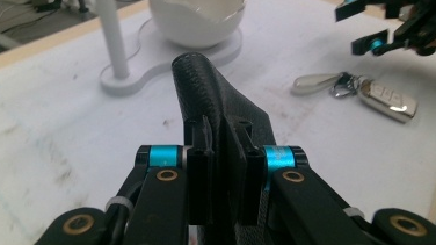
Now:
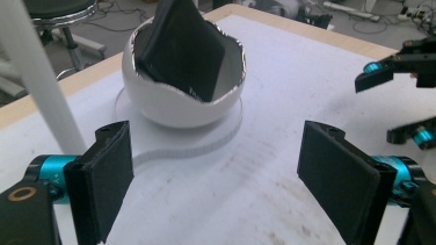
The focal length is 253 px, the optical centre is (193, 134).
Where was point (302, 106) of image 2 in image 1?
[291, 42]
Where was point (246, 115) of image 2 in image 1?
[245, 46]
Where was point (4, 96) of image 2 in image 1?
hidden
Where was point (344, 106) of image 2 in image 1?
[326, 43]
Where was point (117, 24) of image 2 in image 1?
out of view
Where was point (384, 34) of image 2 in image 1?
hidden
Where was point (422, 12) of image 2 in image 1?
out of view
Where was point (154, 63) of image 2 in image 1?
out of view
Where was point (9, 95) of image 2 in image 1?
hidden
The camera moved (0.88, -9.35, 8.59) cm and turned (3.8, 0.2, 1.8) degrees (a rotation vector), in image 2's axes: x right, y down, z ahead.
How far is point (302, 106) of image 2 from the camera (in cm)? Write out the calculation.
In image 1: (291, 42)
Lens distortion: small
Without the rotation = (291, 42) rotated by (-3.8, -0.2, -1.8) degrees = (285, 58)
Disparity in y = 58 − 106 = -48 px
Pixels from centre = 58 − 134 = -76 px
Depth = (focal length × move down − pixels from centre × move ahead) ÷ disparity = (253 × (-9.35) − (-76) × 8.59) ÷ (-48) = (-2365.55 − (-652.84)) ÷ (-48) = -1712.71 ÷ (-48) = 35.7 cm
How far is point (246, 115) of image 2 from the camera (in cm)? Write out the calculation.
In image 1: (245, 46)
Lens distortion: small
Without the rotation = (245, 46) rotated by (-3.8, -0.2, -1.8) degrees = (241, 63)
Disparity in y = 63 − 115 = -52 px
Pixels from centre = 63 − 134 = -71 px
Depth = (focal length × move down − pixels from centre × move ahead) ÷ disparity = (253 × (-9.35) − (-71) × 8.59) ÷ (-52) = (-2365.55 − (-609.89)) ÷ (-52) = -1755.66 ÷ (-52) = 33.8 cm
